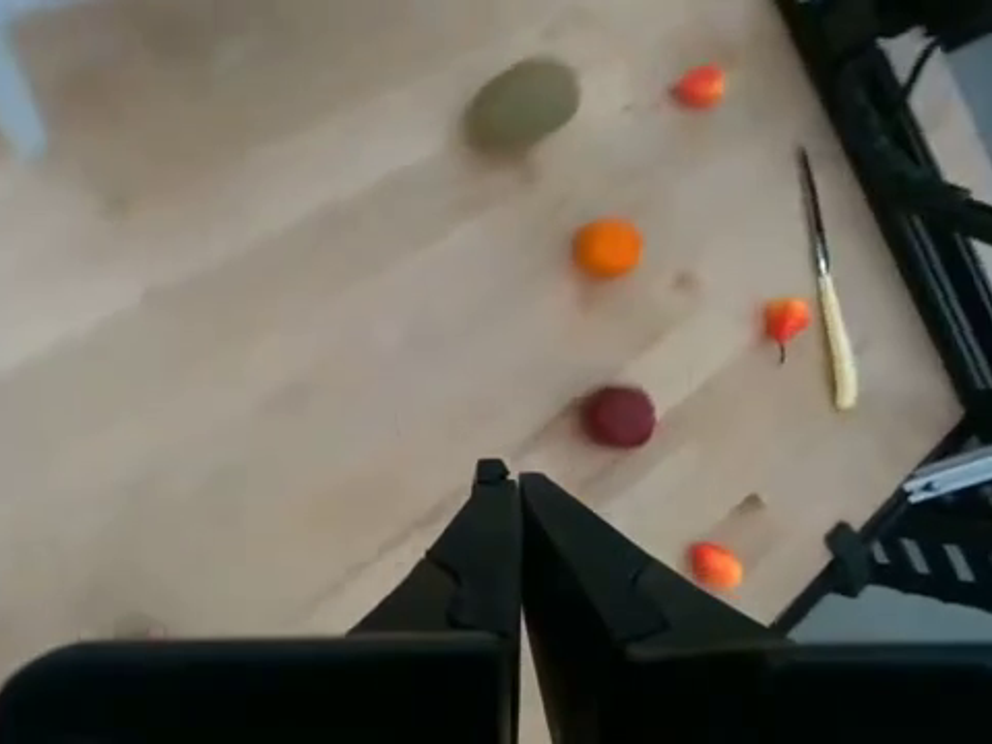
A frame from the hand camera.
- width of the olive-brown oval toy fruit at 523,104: 4.7 centimetres
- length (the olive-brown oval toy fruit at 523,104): 7.8 centimetres
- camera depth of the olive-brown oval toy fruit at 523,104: 40.7 centimetres
